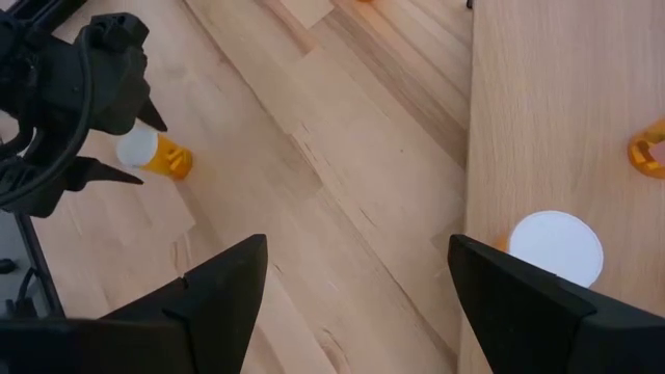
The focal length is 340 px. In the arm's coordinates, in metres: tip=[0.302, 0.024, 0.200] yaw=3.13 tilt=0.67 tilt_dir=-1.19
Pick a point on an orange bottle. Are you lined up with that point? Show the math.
Orange bottle: pixel (647, 141)
Spot straight below the gripper: (407, 266)
Offset right in the picture ≈ 0.166 m
Offset up in the picture ≈ 0.078 m
Picture right, in the arm's axes = (cos(yaw), sin(yaw)) = (cos(3.13), sin(3.13)) = (-1.000, 0.012)
Picture up, in the arm's axes = (-sin(yaw), cos(yaw)) = (-0.012, -1.000)
Move = offset right × picture right + offset up × picture up = 0.166 × (-1.000, 0.012) + 0.078 × (-0.012, -1.000) = (-0.167, -0.076) m
Target = tip + move = (0.302, 0.024) + (-0.167, -0.076) = (0.135, -0.052) m
Length of the move = √((-0.167)² + (-0.076)²) = 0.183 m
Lined up (within 0.02 m)? 0.183 ≥ 0.02, so no
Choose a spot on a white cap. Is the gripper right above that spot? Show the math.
White cap: pixel (553, 242)
Spot straight below the gripper: (407, 266)
Offset right in the picture ≈ 0.087 m
Offset up in the picture ≈ 0.008 m
Picture right, in the arm's axes = (cos(yaw), sin(yaw)) = (cos(3.13), sin(3.13)) = (-1.000, 0.012)
Picture up, in the arm's axes = (-sin(yaw), cos(yaw)) = (-0.012, -1.000)
Move = offset right × picture right + offset up × picture up = 0.087 × (-1.000, 0.012) + 0.008 × (-0.012, -1.000) = (-0.087, -0.007) m
Target = tip + move = (0.302, 0.024) + (-0.087, -0.007) = (0.215, 0.017) m
Length of the move = √((-0.087)² + (-0.007)²) = 0.087 m
Lined up (within 0.02 m)? 0.087 ≥ 0.02, so no
